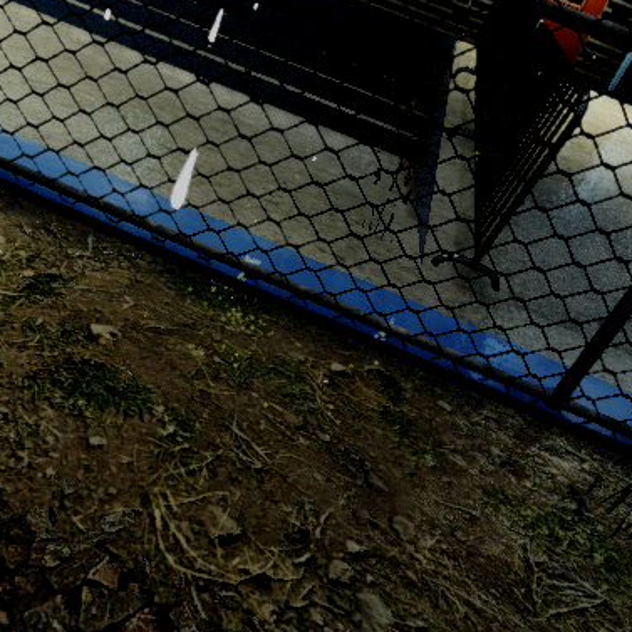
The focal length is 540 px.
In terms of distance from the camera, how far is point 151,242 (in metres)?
1.87

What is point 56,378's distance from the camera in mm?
1165

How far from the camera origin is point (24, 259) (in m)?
1.53

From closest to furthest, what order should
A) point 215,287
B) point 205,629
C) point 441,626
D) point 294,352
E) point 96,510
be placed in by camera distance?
1. point 205,629
2. point 96,510
3. point 441,626
4. point 294,352
5. point 215,287

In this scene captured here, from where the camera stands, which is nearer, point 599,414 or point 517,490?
point 517,490

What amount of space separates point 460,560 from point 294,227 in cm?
178

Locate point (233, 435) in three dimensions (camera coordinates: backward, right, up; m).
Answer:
(-1.24, -0.20, -0.28)

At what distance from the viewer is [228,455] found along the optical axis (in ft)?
3.86

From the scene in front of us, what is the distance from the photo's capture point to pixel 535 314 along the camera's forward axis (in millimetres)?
2830

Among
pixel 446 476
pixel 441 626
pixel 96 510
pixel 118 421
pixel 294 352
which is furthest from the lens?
pixel 294 352

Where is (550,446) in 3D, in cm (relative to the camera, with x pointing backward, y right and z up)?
(-179, 73, -42)

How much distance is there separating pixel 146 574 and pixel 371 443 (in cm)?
71

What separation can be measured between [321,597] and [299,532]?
136mm

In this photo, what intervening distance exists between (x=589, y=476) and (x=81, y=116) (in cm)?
298

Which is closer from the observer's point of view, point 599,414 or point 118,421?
point 118,421

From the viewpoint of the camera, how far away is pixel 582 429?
6.27 ft

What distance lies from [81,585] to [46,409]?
41cm

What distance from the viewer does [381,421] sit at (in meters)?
1.53

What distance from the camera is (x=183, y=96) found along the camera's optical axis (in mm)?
4753

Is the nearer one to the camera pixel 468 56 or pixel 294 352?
pixel 294 352

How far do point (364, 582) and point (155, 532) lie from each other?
0.41 meters

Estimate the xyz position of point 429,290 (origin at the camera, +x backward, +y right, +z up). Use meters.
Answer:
(-2.55, 0.51, 0.11)

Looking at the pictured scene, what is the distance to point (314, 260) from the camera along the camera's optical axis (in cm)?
232
